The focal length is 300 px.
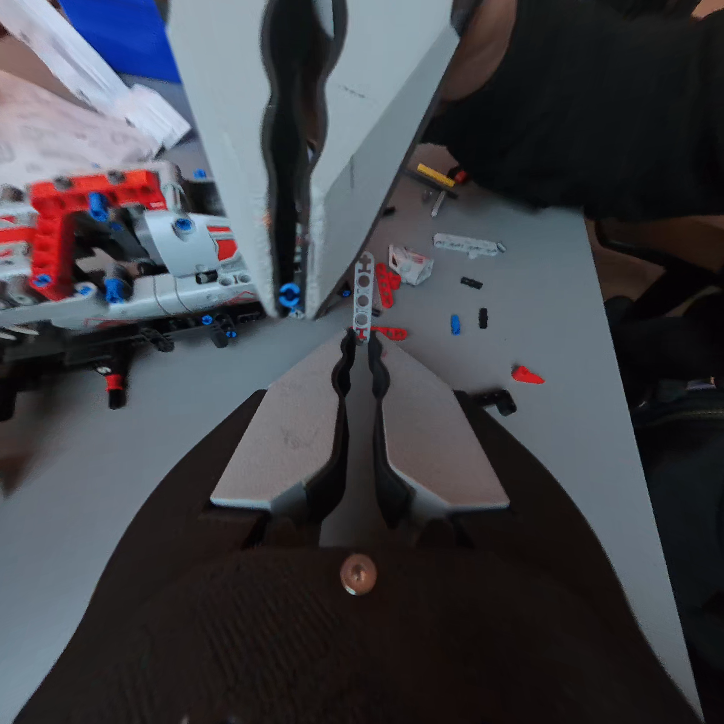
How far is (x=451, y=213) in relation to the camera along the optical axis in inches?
10.84

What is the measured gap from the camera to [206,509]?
6.3cm

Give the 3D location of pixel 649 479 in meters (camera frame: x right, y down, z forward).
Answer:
(0.199, 0.081, 0.210)

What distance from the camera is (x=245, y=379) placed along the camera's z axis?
17.7 centimetres

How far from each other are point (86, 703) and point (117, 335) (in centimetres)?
15.0

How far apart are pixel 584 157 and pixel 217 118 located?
0.29m

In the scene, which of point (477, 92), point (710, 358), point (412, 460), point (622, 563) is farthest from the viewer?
point (710, 358)

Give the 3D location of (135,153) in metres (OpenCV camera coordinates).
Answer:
(-0.172, -0.159, 0.231)

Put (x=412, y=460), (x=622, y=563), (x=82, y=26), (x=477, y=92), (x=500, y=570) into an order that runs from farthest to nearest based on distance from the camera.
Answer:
(x=82, y=26) → (x=477, y=92) → (x=622, y=563) → (x=412, y=460) → (x=500, y=570)

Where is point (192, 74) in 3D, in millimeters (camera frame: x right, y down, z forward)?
(-36, -61, 64)

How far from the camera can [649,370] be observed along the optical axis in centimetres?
26.0

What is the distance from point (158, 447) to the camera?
6.04 inches

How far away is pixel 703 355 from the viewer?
23.7 centimetres

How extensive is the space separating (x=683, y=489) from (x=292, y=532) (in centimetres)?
27.3

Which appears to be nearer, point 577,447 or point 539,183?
point 577,447

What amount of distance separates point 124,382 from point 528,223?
0.34 metres

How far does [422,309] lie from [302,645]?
0.662 feet

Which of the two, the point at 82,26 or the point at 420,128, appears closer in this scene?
the point at 420,128

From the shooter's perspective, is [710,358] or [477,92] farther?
[710,358]

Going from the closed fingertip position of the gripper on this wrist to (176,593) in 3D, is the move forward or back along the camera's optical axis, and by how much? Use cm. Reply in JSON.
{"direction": "back", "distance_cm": 10.5}

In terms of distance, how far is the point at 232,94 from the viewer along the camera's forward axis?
63 mm

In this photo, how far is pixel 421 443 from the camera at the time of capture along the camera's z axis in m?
0.08

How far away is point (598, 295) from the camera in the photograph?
259 millimetres

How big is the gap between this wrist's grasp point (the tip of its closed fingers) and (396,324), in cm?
6.6

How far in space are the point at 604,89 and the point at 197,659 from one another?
34.3 centimetres

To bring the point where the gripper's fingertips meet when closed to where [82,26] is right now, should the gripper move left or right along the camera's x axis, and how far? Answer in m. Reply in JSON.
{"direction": "left", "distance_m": 0.236}

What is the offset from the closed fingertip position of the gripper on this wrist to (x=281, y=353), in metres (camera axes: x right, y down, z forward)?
(-0.050, 0.010, 0.035)
